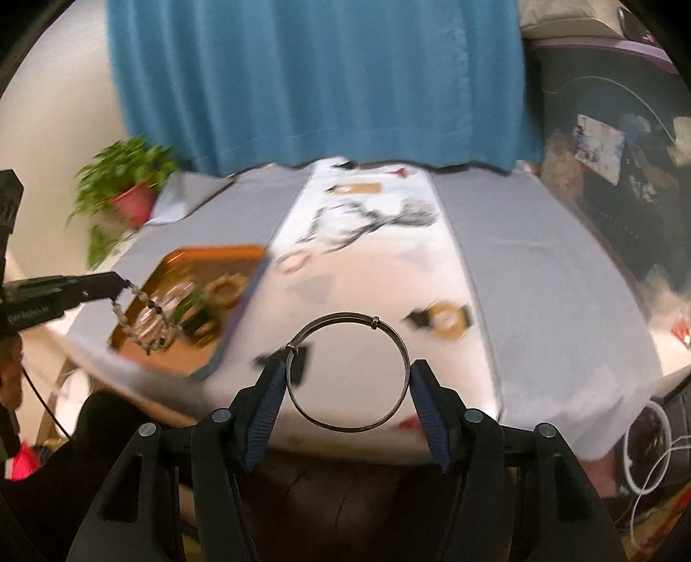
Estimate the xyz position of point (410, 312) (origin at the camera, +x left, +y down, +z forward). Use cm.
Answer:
(-7.7, 2.4, 31.3)

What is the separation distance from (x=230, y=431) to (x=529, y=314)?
0.346 m

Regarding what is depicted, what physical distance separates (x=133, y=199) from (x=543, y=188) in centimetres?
116.8

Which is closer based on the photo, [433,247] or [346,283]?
[346,283]

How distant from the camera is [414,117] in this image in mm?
536

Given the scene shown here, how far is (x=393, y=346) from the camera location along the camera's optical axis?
283 mm

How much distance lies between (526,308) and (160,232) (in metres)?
0.824

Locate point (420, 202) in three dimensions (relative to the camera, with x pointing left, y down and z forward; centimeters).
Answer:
(-15.2, -18.6, 51.2)

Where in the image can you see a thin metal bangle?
(347, 374)

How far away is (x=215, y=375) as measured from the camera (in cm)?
27.6

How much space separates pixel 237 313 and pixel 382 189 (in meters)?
0.421

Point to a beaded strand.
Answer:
(160, 341)

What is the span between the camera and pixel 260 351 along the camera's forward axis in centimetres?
29.6

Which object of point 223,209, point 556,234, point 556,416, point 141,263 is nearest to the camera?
point 556,416

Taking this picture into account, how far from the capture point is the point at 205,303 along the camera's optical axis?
0.325m

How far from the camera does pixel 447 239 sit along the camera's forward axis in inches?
16.22

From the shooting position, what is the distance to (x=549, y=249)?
1.201 feet

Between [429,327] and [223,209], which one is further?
[223,209]

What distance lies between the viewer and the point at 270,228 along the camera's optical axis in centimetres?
49.7
